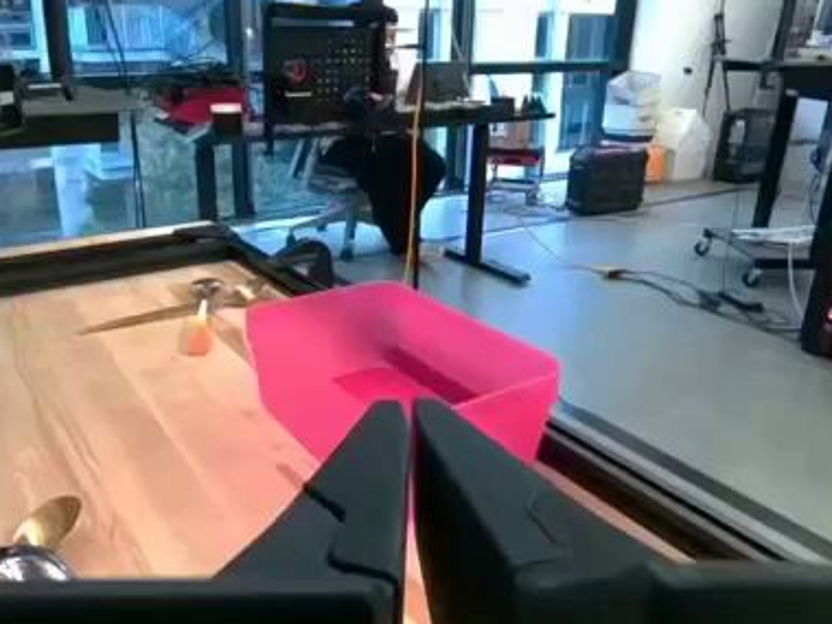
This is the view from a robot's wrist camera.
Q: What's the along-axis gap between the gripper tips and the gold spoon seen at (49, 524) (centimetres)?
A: 20.3 centimetres
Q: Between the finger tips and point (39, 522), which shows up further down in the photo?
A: point (39, 522)
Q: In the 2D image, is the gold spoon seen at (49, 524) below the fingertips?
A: yes
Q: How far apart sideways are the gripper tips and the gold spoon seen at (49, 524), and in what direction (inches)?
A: left: 6.4 inches
